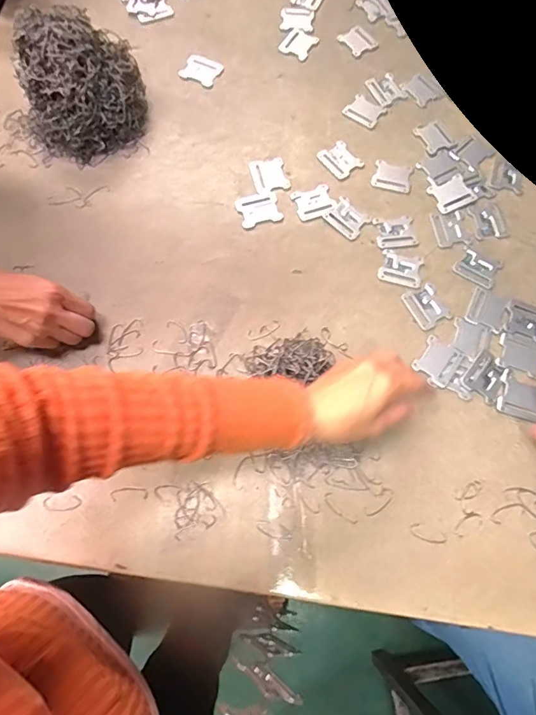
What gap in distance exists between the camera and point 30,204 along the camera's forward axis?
0.572 meters

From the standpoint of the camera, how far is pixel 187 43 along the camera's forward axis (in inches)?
27.18

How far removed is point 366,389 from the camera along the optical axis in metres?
0.369

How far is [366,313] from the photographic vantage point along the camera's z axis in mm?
521

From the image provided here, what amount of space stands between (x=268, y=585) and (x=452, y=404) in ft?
0.891

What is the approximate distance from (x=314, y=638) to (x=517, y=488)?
903 mm

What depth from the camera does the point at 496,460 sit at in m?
0.463

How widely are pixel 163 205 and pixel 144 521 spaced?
382 millimetres

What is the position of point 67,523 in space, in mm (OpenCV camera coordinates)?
(-201, 167, 435)

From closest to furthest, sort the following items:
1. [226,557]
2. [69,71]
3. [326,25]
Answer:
[226,557], [69,71], [326,25]

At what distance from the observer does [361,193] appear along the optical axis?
1.914 feet

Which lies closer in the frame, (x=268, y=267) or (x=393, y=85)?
(x=268, y=267)

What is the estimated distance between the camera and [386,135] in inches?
24.55

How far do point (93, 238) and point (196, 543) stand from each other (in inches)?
15.14

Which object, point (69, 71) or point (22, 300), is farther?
point (69, 71)

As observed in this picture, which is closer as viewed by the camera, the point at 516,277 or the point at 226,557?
the point at 226,557

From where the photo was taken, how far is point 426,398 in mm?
424

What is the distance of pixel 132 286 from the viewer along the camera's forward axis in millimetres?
529

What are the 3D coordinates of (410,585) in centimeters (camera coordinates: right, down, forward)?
(14.0, 22.3, 42.3)

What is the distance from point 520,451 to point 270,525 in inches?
10.91

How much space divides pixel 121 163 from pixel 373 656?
4.008 ft

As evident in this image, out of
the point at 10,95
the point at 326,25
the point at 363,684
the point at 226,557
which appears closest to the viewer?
the point at 226,557

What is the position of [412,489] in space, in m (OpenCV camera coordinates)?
(0.149, 0.137, 0.451)
